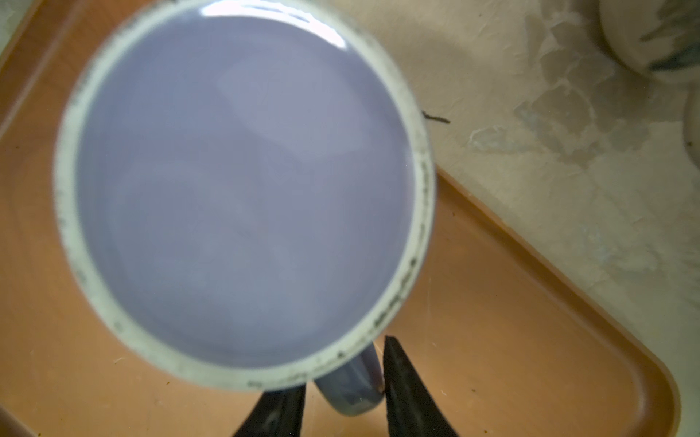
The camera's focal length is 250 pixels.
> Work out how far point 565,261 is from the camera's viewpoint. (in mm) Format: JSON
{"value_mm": 134}
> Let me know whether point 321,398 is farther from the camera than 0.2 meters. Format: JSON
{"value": false}
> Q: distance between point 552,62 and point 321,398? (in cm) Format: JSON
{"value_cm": 21.1}
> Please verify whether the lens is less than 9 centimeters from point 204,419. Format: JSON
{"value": false}
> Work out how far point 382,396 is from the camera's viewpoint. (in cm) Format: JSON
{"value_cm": 7.7}
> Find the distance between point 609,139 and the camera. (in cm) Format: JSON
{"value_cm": 13.0}
